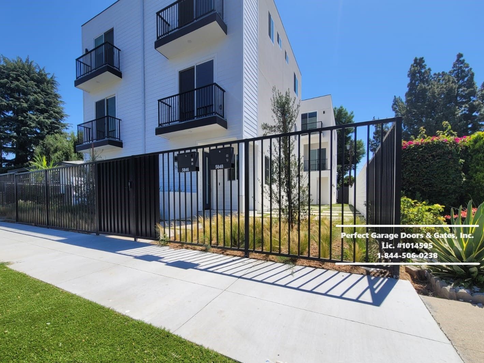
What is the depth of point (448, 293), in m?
2.656
